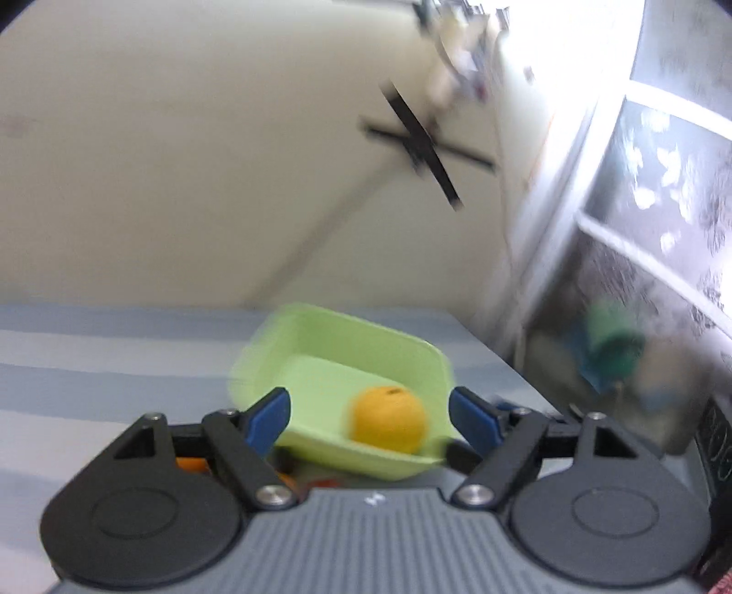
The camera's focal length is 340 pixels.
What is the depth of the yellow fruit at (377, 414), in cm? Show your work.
Real size ≈ 5.9 cm
Opposite edges: (351, 409), (427, 425)
Apparent size = sqrt((427 - 351)^2 + (425 - 409)^2) = 78 px
Depth = focal length * real size / apparent size = 340 * 5.9 / 78 = 25.7 cm
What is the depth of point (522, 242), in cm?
54.5
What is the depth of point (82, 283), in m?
0.281
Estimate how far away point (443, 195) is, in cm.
45.9
